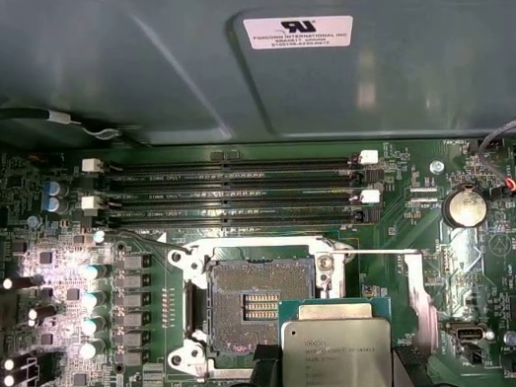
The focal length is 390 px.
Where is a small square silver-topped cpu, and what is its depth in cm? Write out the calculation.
Pixel: (336, 360)
Endpoints: (283, 370), (391, 367)
Size in pixels = sqrt((391 - 283)^2 + (370 - 367)^2) = 108 px
True size ≈ 3.9 cm
Depth = focal length * true size / size in pixels = 390 * 3.9 / 108 = 14.1 cm
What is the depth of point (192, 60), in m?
0.127
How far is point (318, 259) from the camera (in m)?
0.208
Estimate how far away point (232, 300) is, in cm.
21.1
